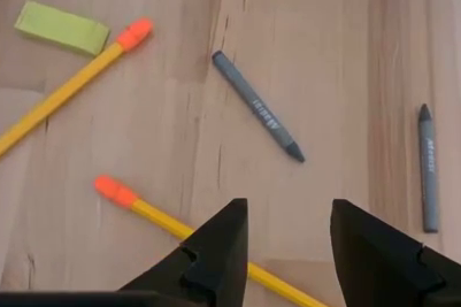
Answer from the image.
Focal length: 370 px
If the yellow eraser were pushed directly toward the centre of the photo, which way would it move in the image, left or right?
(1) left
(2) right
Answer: (2) right
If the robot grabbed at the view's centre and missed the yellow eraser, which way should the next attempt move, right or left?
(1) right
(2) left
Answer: (2) left
